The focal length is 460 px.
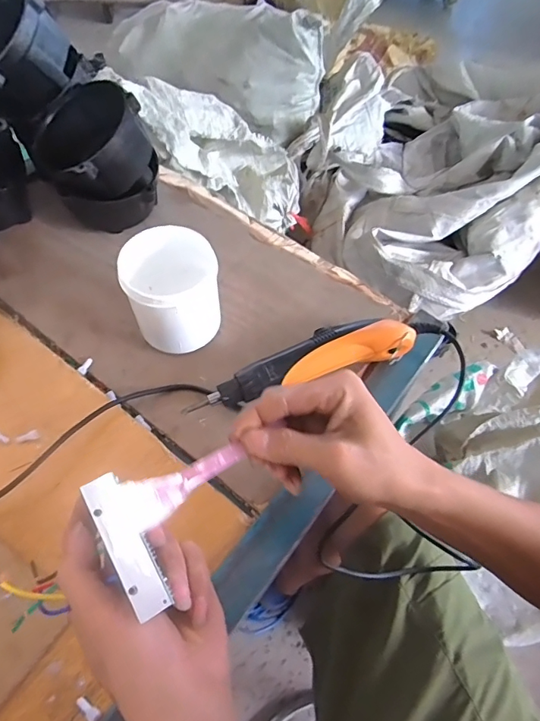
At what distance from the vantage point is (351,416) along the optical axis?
0.989ft

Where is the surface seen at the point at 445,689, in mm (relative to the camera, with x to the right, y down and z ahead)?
(177, 331, 464)

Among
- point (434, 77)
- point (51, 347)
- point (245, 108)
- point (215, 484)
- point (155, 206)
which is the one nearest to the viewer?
point (215, 484)

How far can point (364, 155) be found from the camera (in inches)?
60.01

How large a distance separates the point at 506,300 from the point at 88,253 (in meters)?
1.431

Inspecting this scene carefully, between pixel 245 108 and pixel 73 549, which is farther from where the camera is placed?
pixel 245 108

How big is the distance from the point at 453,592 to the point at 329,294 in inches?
14.80

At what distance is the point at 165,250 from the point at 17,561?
311mm

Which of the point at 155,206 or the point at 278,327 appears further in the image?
the point at 155,206

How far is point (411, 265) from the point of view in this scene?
4.013ft

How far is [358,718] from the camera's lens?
0.470m

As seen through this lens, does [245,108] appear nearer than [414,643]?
No

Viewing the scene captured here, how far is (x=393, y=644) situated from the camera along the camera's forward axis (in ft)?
1.624

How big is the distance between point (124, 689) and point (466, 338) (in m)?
1.478

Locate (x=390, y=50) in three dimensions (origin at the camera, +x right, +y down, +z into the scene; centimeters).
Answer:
(61.9, -159.4, 237.4)

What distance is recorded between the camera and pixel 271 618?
3.434 ft

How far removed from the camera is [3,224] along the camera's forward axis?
57.2 centimetres

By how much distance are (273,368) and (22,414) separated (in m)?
0.263

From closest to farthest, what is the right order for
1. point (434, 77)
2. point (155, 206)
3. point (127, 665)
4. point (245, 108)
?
point (127, 665)
point (155, 206)
point (245, 108)
point (434, 77)

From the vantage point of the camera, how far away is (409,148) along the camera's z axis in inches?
67.62

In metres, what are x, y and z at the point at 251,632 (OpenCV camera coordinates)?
(-0.041, 0.603, 1.024)

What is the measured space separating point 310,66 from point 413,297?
2.551ft

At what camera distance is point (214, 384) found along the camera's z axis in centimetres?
50.0
